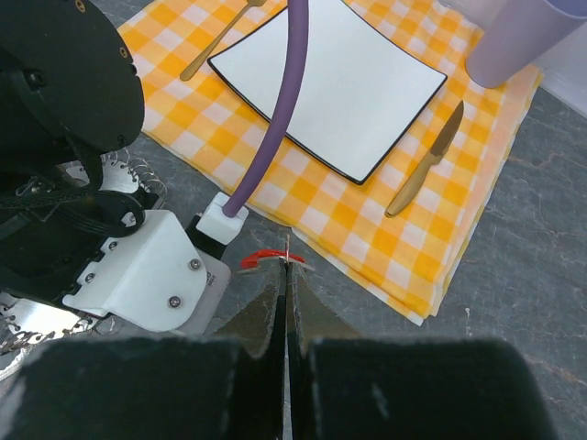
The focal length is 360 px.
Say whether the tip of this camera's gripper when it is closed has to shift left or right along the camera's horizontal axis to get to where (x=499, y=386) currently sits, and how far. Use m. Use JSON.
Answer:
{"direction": "right", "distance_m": 0.020}

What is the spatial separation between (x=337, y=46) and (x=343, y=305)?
31.3 centimetres

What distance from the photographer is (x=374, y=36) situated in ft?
1.51

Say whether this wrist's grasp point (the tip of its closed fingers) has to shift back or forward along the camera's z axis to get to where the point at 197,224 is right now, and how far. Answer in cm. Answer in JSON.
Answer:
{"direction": "forward", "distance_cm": 3.8}

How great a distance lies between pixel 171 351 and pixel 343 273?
0.33 m

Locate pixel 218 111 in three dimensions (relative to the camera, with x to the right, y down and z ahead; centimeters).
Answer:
(-7.9, -11.9, 38.8)

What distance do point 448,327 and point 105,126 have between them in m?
0.36

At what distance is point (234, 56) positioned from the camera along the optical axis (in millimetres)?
396

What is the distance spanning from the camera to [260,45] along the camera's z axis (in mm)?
414

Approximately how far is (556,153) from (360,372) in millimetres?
584

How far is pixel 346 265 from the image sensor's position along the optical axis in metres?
0.35

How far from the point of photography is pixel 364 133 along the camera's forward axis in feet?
1.32

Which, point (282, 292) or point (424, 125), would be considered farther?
point (424, 125)

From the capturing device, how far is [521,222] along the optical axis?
1.409 feet

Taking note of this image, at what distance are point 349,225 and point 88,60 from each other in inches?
11.19

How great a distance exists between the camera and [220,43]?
0.42 meters

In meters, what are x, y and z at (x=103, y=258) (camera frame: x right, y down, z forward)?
(-0.098, 0.020, 0.184)

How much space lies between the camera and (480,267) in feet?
1.30

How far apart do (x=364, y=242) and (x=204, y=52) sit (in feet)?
0.93

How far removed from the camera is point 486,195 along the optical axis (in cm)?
42.3

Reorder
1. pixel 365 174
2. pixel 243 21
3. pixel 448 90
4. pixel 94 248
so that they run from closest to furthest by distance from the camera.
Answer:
pixel 94 248, pixel 365 174, pixel 243 21, pixel 448 90

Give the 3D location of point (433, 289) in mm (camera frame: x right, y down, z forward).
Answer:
(143, 69, 362)

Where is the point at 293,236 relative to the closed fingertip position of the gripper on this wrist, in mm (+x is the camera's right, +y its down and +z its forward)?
(3, -5, 213)

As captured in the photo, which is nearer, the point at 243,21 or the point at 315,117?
the point at 315,117

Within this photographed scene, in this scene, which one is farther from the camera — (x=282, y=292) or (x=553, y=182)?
(x=553, y=182)

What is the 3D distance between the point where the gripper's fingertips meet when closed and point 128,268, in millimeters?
71

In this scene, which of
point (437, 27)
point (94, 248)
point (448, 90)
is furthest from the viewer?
point (437, 27)
